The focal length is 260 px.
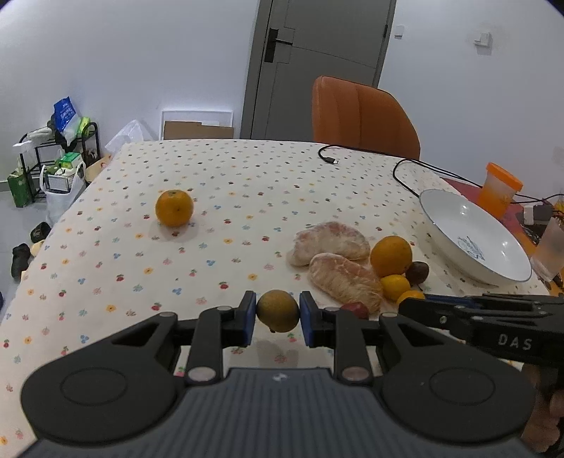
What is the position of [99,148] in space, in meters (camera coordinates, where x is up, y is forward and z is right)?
(0.605, 1.431, -1.241)

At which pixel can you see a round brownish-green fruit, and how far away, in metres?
(277, 310), 0.127 metres

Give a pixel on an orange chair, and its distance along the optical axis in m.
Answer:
(363, 116), 0.711 m

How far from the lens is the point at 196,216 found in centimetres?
27.3

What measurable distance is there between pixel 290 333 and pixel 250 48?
1.655 m

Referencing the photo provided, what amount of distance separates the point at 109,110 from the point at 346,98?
1.514 m

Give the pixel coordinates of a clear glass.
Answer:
(550, 250)

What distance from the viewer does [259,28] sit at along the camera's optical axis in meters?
1.205

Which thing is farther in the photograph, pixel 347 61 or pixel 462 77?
pixel 347 61

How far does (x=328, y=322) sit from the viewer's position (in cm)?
10.4

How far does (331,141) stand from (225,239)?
1.432 feet

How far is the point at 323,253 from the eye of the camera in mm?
243

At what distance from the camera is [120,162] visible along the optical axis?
35.2 cm

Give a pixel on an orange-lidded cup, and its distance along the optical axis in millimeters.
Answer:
(499, 190), 416 millimeters

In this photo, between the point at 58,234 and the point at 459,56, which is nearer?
the point at 58,234

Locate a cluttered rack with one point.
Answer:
(49, 155)

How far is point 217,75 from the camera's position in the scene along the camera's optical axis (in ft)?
4.481

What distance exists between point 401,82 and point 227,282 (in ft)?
5.543

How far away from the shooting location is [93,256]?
0.197 metres

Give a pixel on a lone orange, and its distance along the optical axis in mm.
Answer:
[175, 207], 236 mm

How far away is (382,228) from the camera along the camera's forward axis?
0.310 meters

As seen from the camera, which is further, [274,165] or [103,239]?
[274,165]

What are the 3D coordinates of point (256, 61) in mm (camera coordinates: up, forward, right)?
(1059, 1342, -135)
